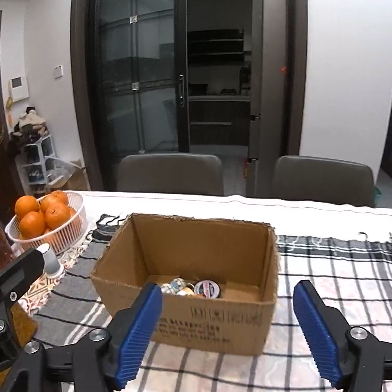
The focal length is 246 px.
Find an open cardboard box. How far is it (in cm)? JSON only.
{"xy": [207, 324], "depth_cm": 28.4}
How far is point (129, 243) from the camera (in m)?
0.382
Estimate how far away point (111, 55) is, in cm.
126.7
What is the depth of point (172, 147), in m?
1.652
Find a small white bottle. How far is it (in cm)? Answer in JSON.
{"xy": [50, 260], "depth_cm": 43.2}
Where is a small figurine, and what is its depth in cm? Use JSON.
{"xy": [175, 286], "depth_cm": 40.6}
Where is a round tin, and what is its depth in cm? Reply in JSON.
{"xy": [207, 288], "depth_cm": 41.8}
